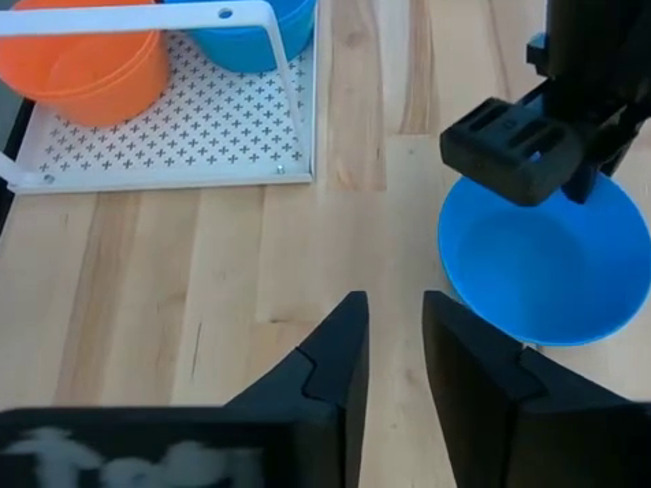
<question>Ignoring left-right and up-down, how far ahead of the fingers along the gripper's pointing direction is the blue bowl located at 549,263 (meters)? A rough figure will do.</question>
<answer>0.17 meters</answer>
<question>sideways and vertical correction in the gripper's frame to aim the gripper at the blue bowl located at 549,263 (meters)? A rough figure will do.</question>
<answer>right 0.11 meters; down 0.06 meters</answer>
